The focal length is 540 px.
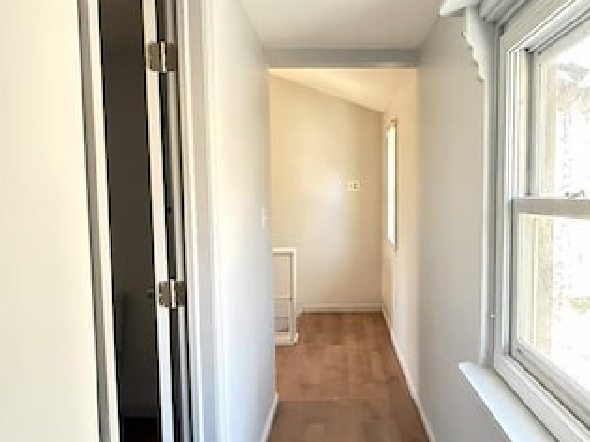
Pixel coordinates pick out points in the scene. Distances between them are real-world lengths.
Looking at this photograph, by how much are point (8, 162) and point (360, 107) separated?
553 cm

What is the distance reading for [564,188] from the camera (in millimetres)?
1392

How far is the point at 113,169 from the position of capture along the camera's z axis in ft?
10.8

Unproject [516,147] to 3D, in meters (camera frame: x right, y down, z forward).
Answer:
(0.71, -0.24, 1.64)

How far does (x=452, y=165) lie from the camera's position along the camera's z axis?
2255 millimetres

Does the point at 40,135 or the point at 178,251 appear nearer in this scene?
the point at 40,135

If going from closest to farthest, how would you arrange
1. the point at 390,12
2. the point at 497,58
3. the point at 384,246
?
the point at 497,58, the point at 390,12, the point at 384,246

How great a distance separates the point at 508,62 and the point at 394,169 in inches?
118

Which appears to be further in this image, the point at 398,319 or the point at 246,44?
the point at 398,319

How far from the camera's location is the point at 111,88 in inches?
124

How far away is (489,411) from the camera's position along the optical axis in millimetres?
1502

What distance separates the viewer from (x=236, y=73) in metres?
2.27

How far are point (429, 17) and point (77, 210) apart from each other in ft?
6.82

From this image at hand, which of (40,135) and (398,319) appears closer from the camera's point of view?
(40,135)

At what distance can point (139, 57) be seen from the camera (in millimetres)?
3083

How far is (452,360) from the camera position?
2.30 metres

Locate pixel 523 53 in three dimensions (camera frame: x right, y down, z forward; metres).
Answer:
(0.72, -0.52, 1.61)

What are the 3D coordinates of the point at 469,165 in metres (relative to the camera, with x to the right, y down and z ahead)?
(0.66, -0.21, 1.96)

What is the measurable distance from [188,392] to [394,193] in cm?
320

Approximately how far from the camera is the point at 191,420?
1.86 metres

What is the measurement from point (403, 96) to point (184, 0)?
2.45m

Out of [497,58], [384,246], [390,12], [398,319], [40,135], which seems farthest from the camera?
[384,246]

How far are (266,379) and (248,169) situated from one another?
1290 millimetres
